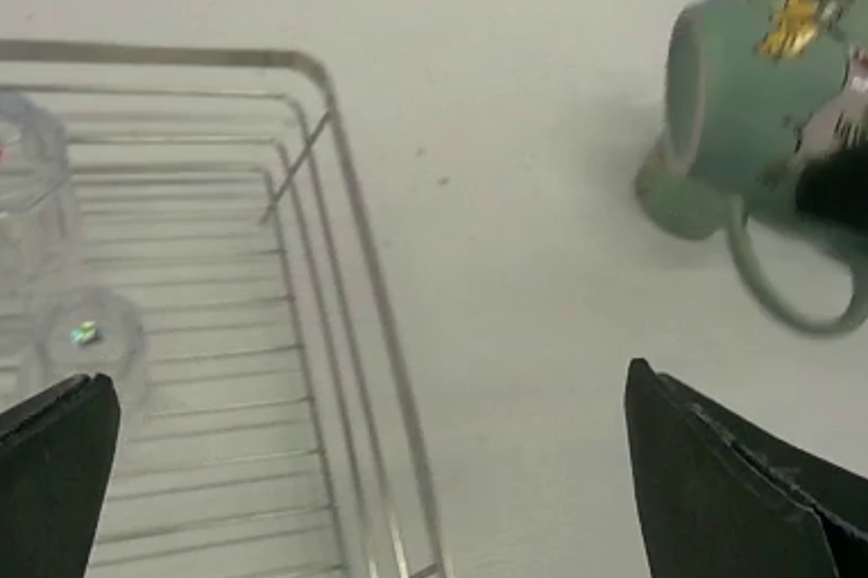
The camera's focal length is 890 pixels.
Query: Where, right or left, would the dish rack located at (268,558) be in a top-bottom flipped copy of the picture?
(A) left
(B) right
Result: A
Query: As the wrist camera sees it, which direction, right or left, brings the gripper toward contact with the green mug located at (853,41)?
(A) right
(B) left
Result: A
